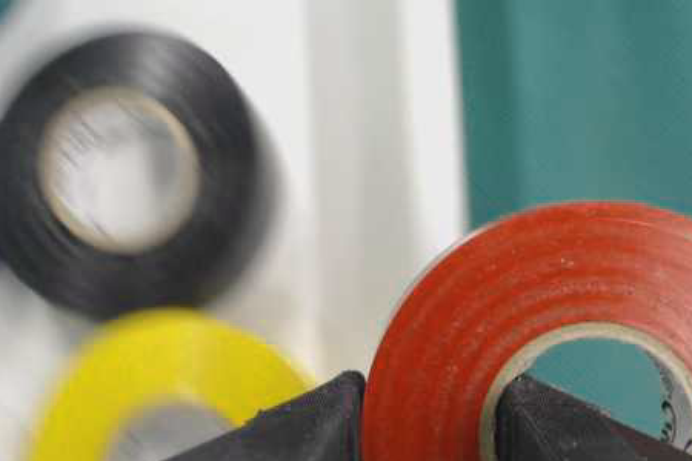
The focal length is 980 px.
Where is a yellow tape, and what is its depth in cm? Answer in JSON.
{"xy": [153, 360], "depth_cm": 22.7}
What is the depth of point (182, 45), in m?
0.230
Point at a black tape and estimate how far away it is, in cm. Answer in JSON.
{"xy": [186, 268], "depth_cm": 23.0}
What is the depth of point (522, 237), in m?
0.138
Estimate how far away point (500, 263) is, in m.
0.139
